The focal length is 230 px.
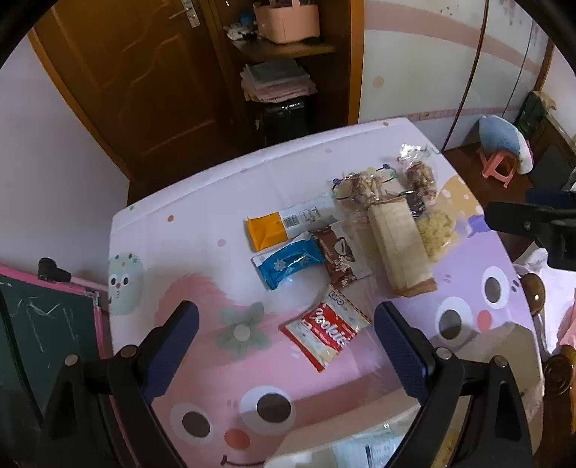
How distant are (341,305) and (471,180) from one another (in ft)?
4.88

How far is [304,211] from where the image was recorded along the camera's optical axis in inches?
12.08

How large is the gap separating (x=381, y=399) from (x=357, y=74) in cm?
84.9

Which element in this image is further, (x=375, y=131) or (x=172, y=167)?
(x=172, y=167)

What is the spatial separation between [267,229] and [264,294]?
0.08m

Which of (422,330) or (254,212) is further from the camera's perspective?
(254,212)

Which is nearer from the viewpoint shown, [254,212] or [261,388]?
[261,388]

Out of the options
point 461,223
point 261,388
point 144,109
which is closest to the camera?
point 261,388

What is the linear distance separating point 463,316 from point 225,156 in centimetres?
141.0

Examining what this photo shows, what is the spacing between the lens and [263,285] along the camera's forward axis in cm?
28.7

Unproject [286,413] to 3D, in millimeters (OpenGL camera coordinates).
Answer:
(0, -209, -210)

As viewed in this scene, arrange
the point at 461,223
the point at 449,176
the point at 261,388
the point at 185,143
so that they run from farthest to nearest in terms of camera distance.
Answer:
the point at 185,143, the point at 449,176, the point at 461,223, the point at 261,388

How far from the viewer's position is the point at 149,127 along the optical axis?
3.578 ft

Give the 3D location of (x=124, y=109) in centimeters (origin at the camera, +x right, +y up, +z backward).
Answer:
(-90.9, 70.6, -90.8)

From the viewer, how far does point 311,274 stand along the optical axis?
28.6cm

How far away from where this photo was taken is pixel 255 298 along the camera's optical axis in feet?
0.92

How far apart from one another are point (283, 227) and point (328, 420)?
0.25m

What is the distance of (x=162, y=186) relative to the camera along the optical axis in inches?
51.20

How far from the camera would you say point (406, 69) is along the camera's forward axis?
2.104 ft

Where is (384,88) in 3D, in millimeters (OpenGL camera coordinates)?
(374, 568, -712)

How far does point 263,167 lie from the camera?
0.38 m

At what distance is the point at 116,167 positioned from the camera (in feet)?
3.80

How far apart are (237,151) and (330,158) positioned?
111.6cm
